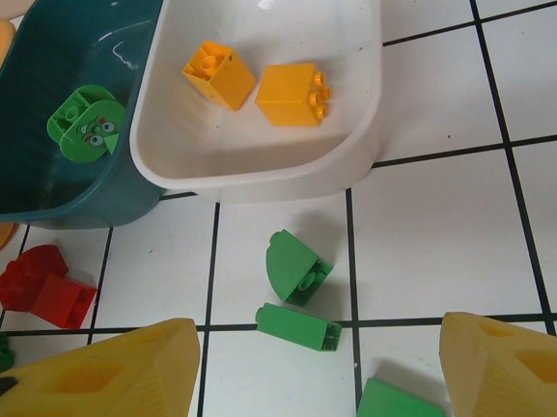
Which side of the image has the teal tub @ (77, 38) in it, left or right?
left

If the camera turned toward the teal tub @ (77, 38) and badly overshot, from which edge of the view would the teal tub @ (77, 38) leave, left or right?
right

